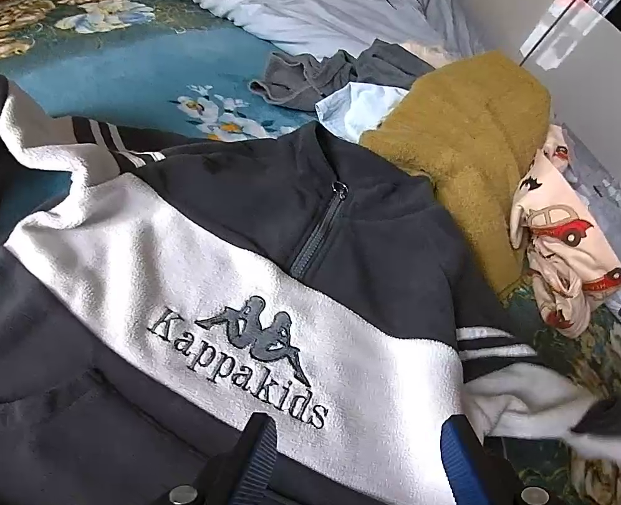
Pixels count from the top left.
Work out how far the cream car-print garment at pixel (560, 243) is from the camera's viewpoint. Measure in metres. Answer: 0.375 m
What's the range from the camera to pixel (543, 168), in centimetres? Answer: 37.3 cm
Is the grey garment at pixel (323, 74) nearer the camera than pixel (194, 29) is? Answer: yes
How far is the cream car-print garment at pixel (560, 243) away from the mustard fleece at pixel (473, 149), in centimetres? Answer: 15.1 cm
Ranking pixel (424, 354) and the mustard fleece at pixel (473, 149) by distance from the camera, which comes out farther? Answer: the mustard fleece at pixel (473, 149)
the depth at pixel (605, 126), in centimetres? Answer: 119.0 cm
